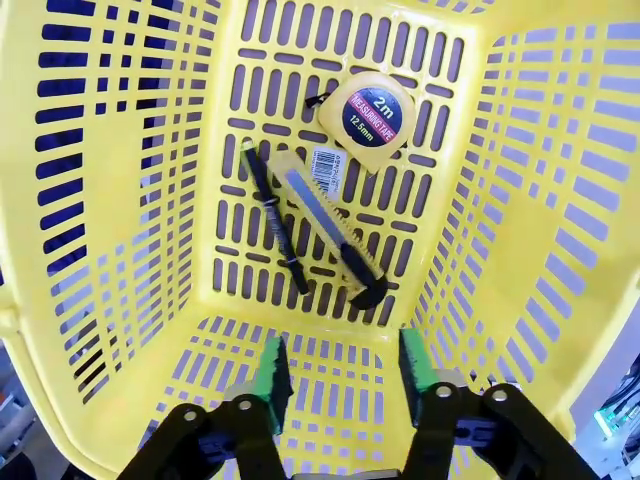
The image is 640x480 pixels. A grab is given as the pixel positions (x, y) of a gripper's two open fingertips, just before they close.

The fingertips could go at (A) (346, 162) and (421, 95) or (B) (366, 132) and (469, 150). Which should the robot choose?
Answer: A

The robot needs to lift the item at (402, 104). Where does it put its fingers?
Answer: [[328, 75], [409, 152]]

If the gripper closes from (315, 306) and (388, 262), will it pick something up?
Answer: No

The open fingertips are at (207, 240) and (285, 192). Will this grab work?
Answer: No

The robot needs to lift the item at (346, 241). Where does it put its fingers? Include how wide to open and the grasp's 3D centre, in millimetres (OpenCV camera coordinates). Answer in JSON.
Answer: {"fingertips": [[269, 255], [348, 201]], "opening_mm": 79, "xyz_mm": [-9, -11, 282]}

